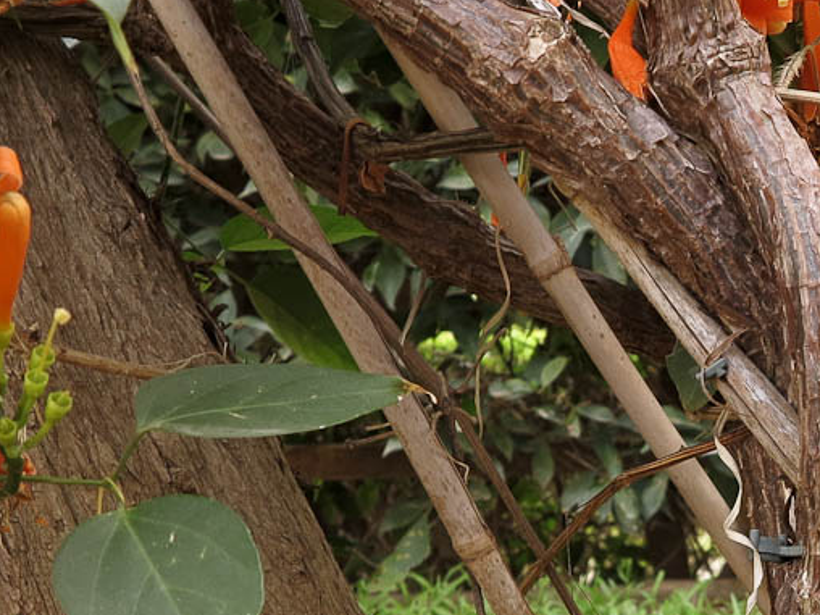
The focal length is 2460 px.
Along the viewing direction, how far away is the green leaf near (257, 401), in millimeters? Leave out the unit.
736
